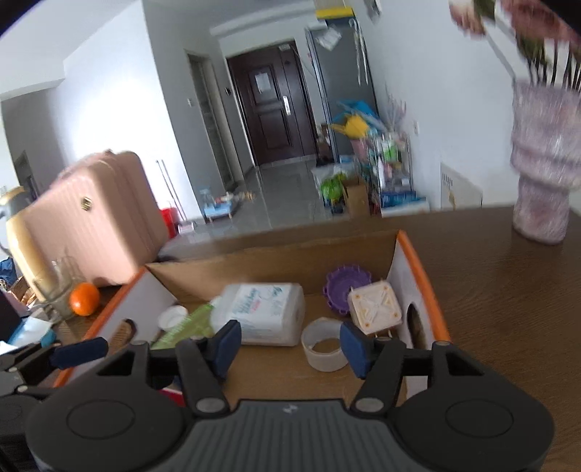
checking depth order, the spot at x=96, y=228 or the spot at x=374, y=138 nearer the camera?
The spot at x=96, y=228
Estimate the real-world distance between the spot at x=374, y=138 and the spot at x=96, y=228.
1.84 m
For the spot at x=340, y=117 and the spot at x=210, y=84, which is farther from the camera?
The spot at x=210, y=84
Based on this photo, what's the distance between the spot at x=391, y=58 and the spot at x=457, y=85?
1.01 m
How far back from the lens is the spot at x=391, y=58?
1.43 m
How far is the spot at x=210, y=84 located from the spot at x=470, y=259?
4.12 m
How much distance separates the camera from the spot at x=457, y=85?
0.75 m
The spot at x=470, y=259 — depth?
0.30 m
